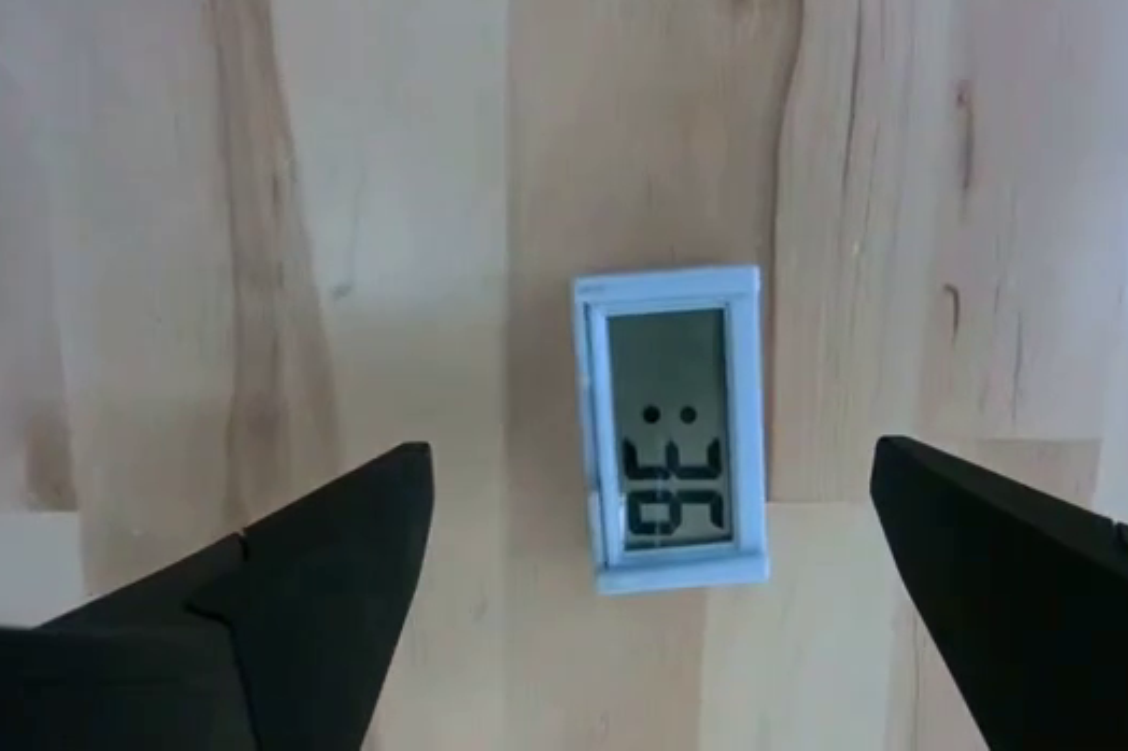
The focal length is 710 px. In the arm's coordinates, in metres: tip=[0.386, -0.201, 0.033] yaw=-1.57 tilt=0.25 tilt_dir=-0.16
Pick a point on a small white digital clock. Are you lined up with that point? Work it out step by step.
Small white digital clock: pixel (670, 433)
Going straight down, the gripper lands at: (655, 441)
Offset right in the image ≈ 0.003 m
Offset up in the image ≈ 0.002 m
Image right, in the arm's axes = (cos(yaw), sin(yaw)) = (cos(-1.57), sin(-1.57)) = (0.001, -1.000)
Image up, in the arm's axes = (-sin(yaw), cos(yaw)) = (1.000, 0.001)
Move = offset right × image right + offset up × image up = 0.003 × (0.001, -1.000) + 0.002 × (1.000, 0.001) = (0.002, -0.003) m
Target = tip + move = (0.386, -0.201) + (0.002, -0.003) = (0.388, -0.204) m
Length of the move = √(0.002² + (-0.003)²) = 0.004 m
Lined up (within 0.02 m)? 0.004 < 0.02, so yes
